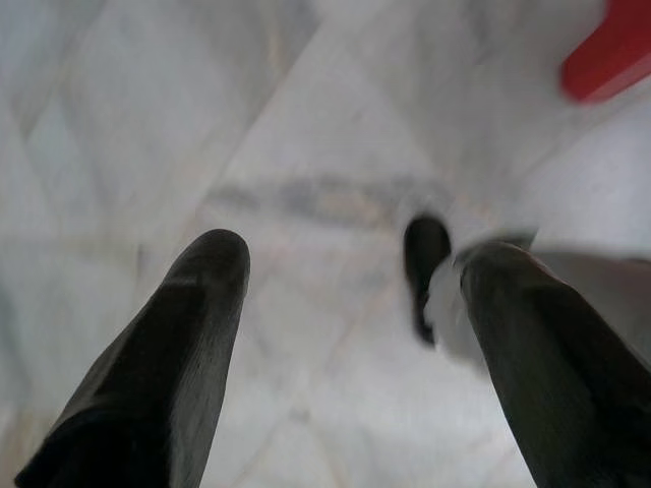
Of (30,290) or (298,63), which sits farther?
(30,290)

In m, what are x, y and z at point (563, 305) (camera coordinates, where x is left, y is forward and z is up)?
(-0.041, 0.070, -0.010)

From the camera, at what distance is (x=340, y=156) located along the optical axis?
0.64m

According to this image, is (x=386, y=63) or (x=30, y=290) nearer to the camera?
(x=386, y=63)

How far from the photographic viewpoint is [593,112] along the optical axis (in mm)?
577

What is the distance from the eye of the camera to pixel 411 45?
0.61 metres

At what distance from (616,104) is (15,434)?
121.4 centimetres

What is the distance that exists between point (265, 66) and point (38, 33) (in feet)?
1.67

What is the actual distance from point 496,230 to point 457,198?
7.5 centimetres

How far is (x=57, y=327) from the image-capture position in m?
0.80

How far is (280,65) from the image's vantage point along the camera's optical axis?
2.100 feet

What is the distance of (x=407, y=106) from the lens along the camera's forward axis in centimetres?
61.4

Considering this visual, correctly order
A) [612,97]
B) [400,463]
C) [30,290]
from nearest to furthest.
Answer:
[612,97]
[400,463]
[30,290]

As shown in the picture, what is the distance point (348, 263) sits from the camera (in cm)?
64.8

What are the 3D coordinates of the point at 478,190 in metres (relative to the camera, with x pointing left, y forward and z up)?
(-0.224, 0.609, 0.081)

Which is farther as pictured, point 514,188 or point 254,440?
point 254,440

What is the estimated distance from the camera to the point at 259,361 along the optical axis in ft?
2.25

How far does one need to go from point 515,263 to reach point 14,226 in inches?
37.99

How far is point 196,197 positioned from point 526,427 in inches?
26.15

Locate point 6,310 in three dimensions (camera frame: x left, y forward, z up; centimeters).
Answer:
(64.5, 82.3, -13.1)

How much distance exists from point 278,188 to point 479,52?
1.182ft

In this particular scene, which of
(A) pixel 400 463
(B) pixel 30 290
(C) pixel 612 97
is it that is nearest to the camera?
(C) pixel 612 97

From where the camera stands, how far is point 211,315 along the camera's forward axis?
0.07m
